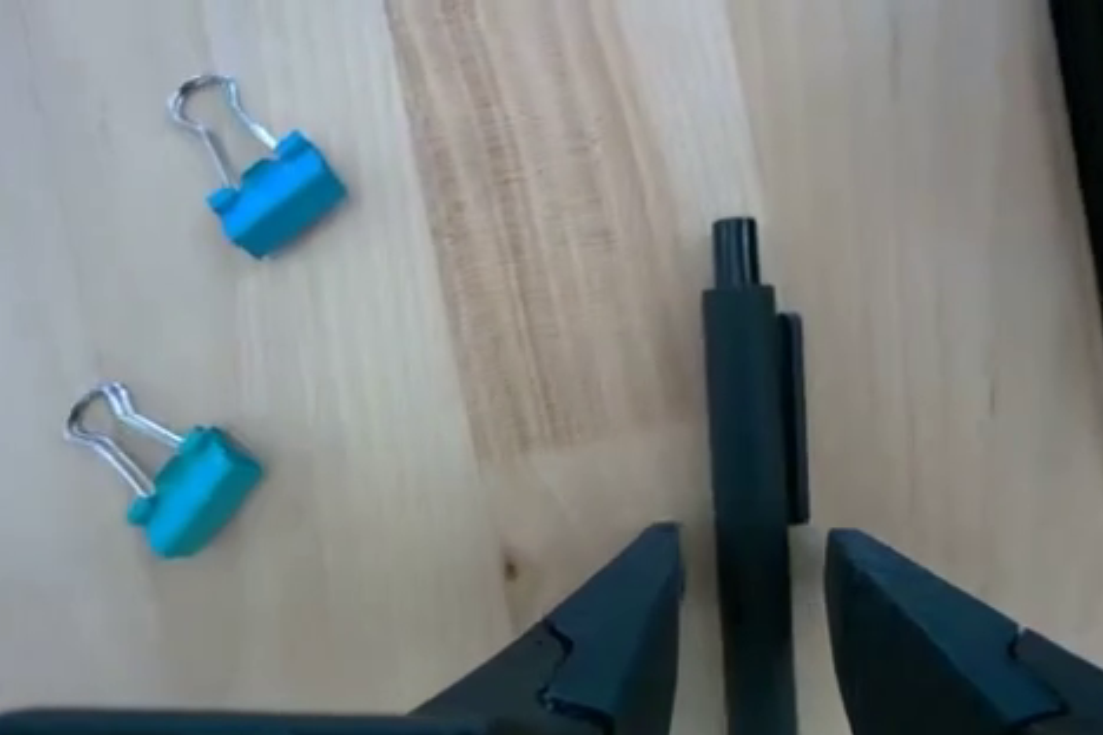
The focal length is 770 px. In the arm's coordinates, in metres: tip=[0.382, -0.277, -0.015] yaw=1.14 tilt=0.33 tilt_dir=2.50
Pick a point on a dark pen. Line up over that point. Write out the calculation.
Dark pen: pixel (748, 401)
Going straight down, the gripper lands at: (732, 564)
Gap right in the image ≈ -0.001 m
Gap up in the image ≈ 0.023 m
Image right, in the arm's axes = (cos(yaw), sin(yaw)) = (cos(1.14), sin(1.14)) = (0.418, 0.909)
Image up, in the arm's axes = (-sin(yaw), cos(yaw)) = (-0.909, 0.418)
Move = gap right * image right + gap up * image up = -0.001 * (0.418, 0.909) + 0.023 * (-0.909, 0.418) = (-0.021, 0.009) m
Target = tip + move = (0.382, -0.277) + (-0.021, 0.009) = (0.361, -0.268) m
Length of the move = sqrt((-0.021)^2 + 0.009^2) = 0.023 m
Lined up before the move (within 0.02 m)? 0.023 >= 0.02, so no
